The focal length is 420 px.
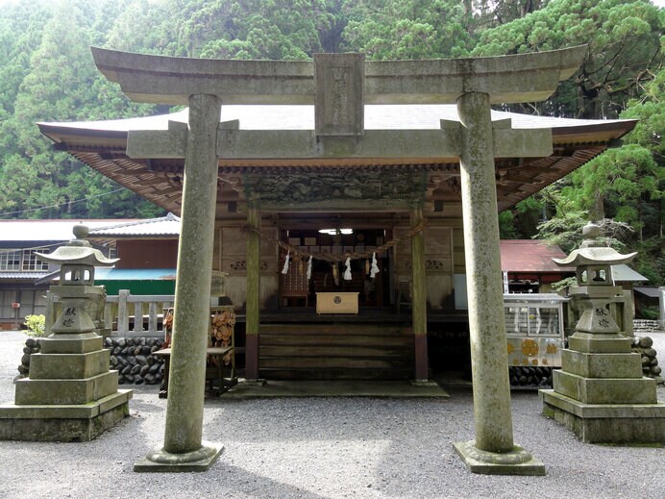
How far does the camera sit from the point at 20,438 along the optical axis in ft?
16.4

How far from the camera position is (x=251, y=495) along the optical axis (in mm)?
3533

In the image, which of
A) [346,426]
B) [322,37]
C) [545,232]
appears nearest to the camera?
[346,426]

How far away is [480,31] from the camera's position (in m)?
29.0

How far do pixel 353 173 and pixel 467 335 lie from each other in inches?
187

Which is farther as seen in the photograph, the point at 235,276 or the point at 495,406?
the point at 235,276

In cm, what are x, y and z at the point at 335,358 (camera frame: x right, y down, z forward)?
(7, 220, 854)

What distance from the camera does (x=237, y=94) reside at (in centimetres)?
436

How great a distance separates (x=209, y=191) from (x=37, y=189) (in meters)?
37.5

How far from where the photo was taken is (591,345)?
5.15 meters

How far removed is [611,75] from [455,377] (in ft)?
80.3

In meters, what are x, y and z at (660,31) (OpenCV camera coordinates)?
(17.71, -11.77, 22.72)

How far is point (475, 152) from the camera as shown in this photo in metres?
4.24

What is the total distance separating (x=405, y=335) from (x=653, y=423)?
14.3ft

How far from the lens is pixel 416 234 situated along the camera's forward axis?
811cm

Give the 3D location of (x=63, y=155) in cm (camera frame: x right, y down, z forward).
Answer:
(-2161, -758, 3388)

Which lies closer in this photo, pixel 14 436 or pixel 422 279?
pixel 14 436

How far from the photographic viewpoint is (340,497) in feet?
11.5

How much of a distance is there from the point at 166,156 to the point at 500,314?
11.9 feet

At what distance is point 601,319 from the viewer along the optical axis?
5.30 metres

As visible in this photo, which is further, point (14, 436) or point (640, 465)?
point (14, 436)

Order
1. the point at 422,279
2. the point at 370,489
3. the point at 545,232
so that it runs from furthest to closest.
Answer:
1. the point at 545,232
2. the point at 422,279
3. the point at 370,489

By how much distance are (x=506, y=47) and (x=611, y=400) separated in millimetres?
22873
